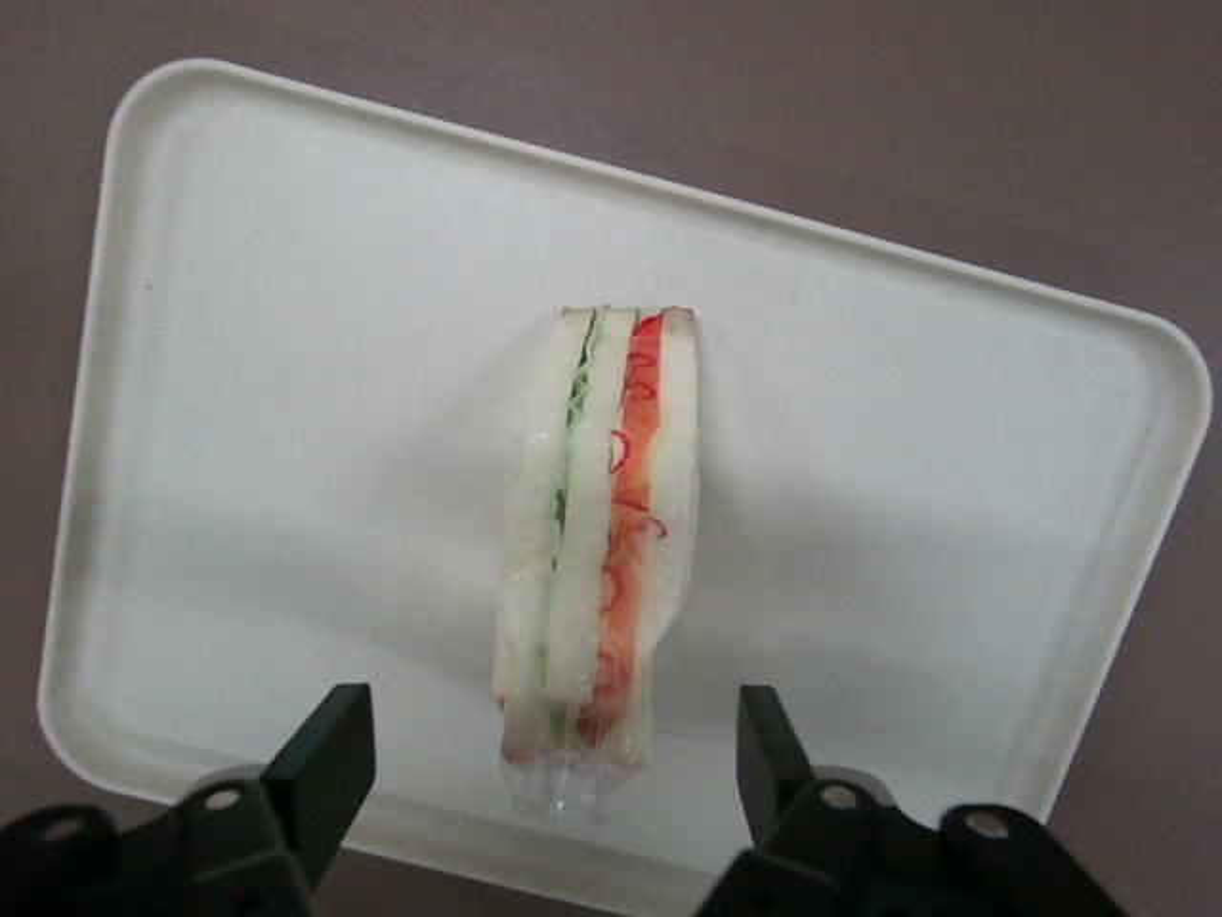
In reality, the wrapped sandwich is 4.9 cm wide.
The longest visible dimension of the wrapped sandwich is 14.9 cm.
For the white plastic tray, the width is 26.9 cm.
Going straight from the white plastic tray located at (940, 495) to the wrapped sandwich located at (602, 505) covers 14.0 cm.
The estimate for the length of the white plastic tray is 38.4 cm.
